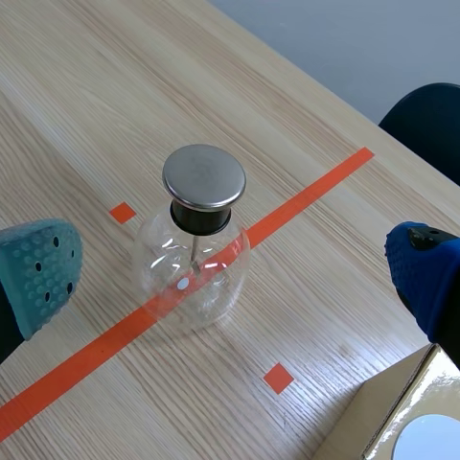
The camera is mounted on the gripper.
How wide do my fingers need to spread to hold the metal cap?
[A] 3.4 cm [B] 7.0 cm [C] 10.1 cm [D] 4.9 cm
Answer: D
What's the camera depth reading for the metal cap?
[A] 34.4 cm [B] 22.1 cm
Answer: B
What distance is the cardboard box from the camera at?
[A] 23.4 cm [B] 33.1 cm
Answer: A
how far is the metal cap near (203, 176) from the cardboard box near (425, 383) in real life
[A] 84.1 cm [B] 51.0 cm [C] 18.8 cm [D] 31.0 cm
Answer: C
